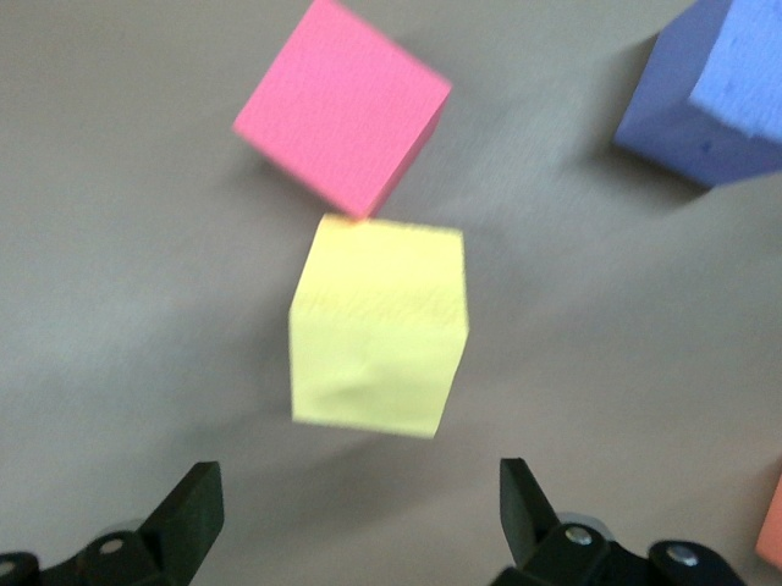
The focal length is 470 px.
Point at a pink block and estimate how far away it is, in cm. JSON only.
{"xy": [343, 110], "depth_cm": 17.7}
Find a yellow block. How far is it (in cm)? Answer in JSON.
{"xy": [379, 310], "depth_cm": 16.1}
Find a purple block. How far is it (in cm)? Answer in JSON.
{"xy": [704, 112], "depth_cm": 17.8}
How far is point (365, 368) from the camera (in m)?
0.172
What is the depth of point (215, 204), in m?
0.237
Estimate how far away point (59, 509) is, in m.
0.247
